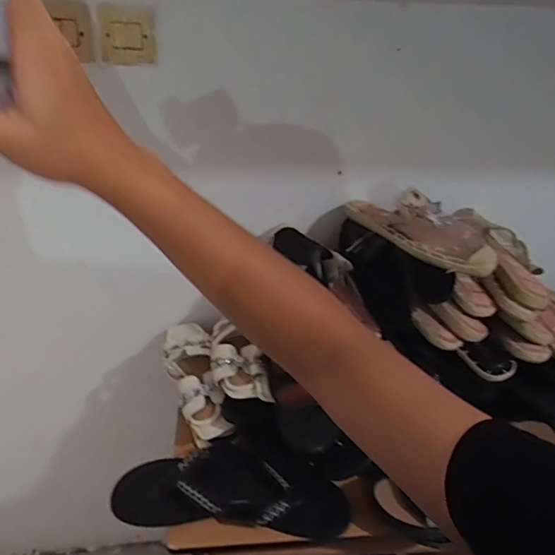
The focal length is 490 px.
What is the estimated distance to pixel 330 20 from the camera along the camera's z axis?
691mm

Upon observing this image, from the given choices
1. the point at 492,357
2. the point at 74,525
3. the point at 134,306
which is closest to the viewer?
the point at 492,357

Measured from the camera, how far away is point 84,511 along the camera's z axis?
1337 millimetres

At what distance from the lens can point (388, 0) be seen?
717 millimetres

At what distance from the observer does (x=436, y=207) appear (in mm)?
736

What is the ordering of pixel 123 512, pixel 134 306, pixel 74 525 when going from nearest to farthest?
pixel 123 512 → pixel 134 306 → pixel 74 525

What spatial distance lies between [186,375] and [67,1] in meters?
0.609

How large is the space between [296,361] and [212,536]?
18.80 inches

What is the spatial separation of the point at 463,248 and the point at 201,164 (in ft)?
1.463

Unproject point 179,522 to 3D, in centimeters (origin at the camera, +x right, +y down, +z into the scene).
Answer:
(-14.3, 35.7, 71.2)

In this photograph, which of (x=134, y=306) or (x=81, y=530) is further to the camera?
(x=81, y=530)

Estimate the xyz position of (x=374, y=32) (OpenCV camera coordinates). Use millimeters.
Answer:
(156, -392, 782)

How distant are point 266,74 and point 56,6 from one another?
1.035 feet

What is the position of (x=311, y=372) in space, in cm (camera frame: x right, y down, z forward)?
(2.5, 7.1, 36.4)

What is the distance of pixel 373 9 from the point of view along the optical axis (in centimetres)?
74.8

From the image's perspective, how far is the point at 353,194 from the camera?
88.1cm

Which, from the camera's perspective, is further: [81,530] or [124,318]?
[81,530]

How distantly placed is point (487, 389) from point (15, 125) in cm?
80.9

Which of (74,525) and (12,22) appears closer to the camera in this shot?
(12,22)

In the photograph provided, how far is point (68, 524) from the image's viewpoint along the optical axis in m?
1.360

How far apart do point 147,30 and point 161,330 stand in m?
0.556

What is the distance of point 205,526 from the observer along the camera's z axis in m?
0.712

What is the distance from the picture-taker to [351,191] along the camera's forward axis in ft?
2.890
